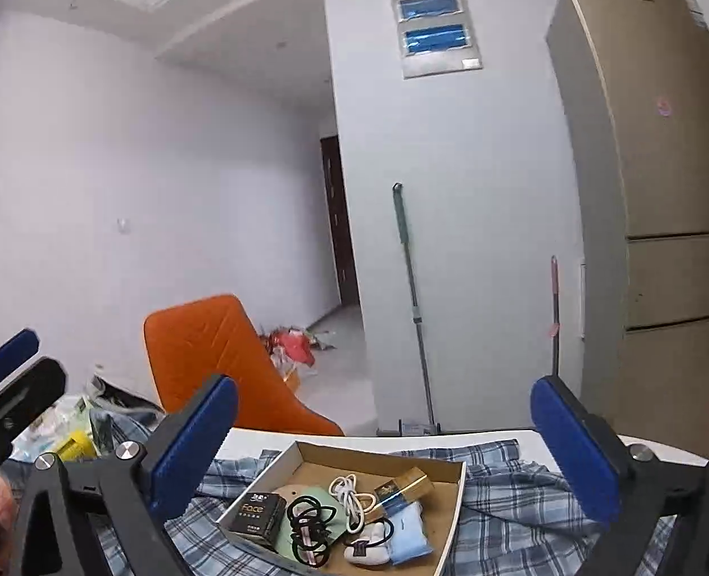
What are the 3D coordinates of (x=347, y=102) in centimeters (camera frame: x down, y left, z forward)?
(-80.2, 4.1, 135.6)

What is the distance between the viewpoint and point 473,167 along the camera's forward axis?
124.6 centimetres

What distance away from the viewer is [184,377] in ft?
2.96

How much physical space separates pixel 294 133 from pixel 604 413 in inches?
148.55

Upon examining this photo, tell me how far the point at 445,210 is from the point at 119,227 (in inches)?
67.43

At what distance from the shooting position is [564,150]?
1.10 meters

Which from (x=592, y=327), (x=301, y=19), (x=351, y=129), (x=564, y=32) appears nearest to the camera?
(x=564, y=32)

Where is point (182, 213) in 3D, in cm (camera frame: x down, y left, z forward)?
(-48.7, 116.6, 210.6)

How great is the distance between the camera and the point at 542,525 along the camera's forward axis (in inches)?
10.10

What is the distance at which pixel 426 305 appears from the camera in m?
1.42

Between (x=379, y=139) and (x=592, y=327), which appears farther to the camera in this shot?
(x=379, y=139)

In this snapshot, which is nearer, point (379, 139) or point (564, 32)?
point (564, 32)

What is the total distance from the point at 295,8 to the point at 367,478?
7.459 ft

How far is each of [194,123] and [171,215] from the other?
29.18 inches

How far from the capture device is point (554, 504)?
0.26 meters

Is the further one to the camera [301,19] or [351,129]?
[301,19]

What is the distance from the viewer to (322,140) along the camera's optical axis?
417.9 cm

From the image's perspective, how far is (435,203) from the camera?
1329 millimetres

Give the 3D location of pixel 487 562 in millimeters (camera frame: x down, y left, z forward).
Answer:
(278, -125, 249)

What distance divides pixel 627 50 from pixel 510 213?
782 mm

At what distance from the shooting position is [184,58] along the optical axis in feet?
6.03

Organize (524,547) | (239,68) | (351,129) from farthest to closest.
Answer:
(239,68), (351,129), (524,547)

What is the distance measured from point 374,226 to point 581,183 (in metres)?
0.85
